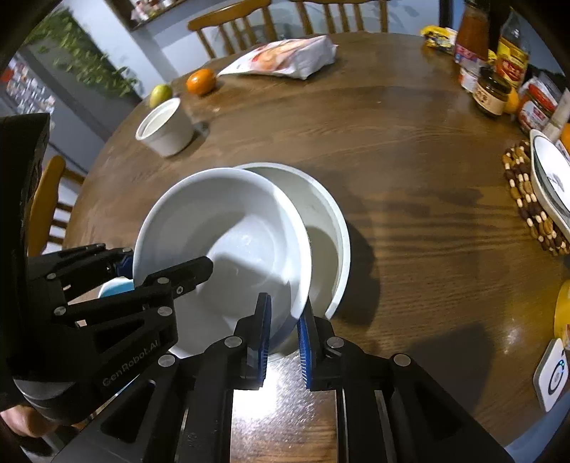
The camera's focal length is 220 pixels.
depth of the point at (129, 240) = 0.26 m.
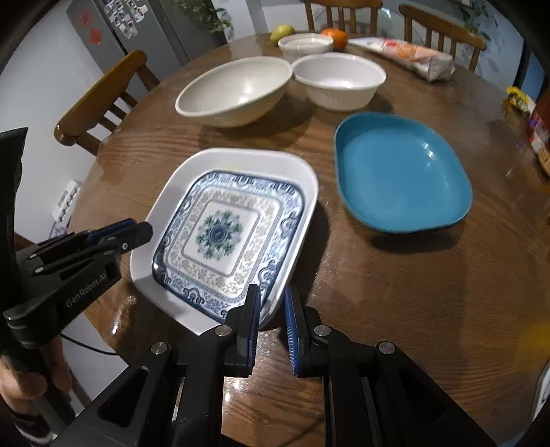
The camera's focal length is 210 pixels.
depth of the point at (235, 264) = 0.15 m.
